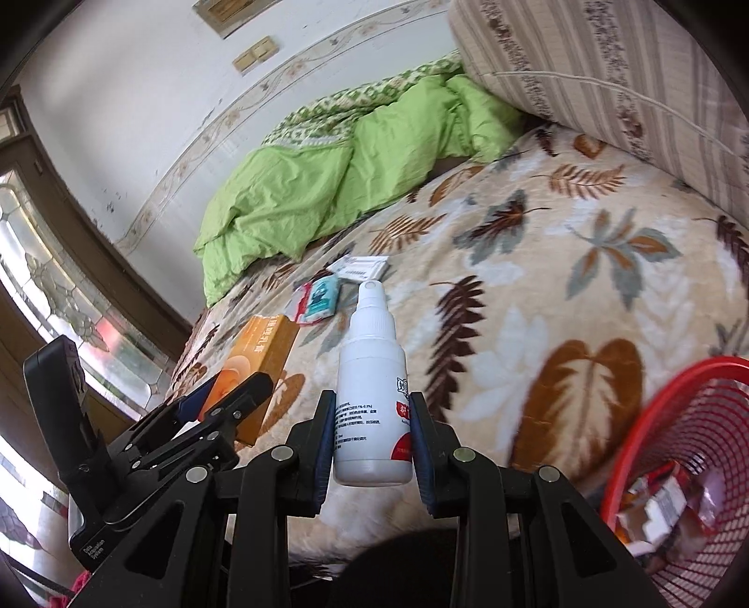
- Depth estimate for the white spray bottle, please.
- 3.8 inches
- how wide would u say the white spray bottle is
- 1.1 inches
